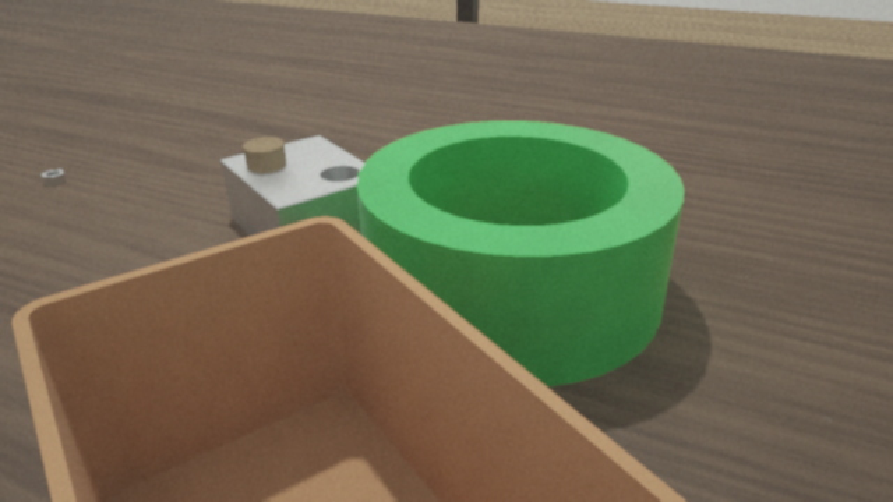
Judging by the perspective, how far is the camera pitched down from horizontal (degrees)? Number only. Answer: 30
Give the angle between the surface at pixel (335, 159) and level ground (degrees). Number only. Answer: 1
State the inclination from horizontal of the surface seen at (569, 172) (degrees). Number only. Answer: 90
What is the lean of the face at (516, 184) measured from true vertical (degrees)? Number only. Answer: 0
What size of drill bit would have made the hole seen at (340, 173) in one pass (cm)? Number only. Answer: 1.7
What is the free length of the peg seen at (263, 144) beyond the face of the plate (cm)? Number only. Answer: 0.9
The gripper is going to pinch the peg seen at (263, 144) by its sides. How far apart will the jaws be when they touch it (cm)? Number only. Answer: 1.7
